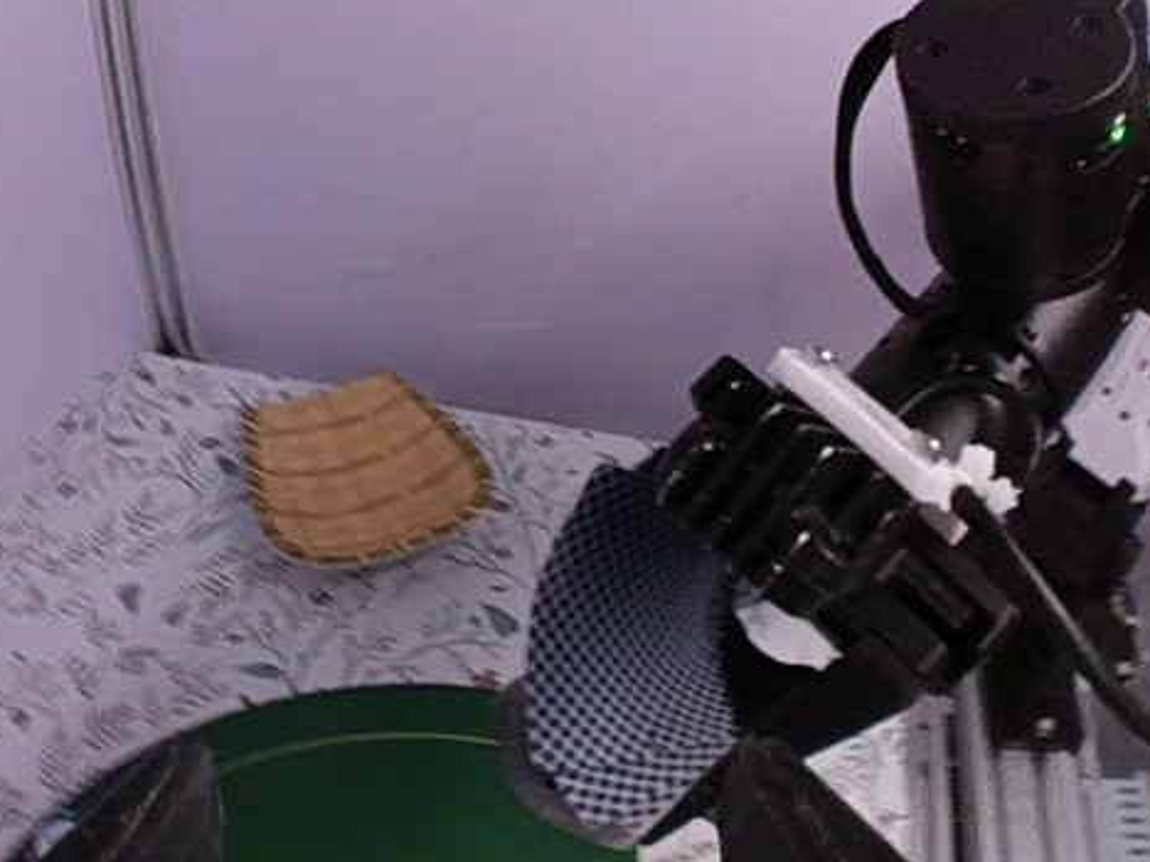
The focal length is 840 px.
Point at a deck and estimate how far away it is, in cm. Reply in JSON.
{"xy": [636, 656], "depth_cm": 17.2}
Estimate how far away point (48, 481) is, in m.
0.62
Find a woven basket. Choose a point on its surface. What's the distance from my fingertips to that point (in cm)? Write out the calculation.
Where the fingertips would meet: at (471, 785), depth ≈ 9.4 cm
Woven basket: at (355, 471), depth ≈ 62.4 cm
Ahead = object depth - fingertip depth = 62.4 - 9.4 = 53.0 cm
Right of the fingertips ≈ -8.5 cm
Down from the fingertips ≈ 3.1 cm
Total distance = sqrt(ahead^2 + right^2 + down^2) = sqrt(53.0^2 + (-8.5)^2 + 3.1^2) = 53.8 cm
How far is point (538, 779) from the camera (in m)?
0.15
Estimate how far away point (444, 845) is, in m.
0.38
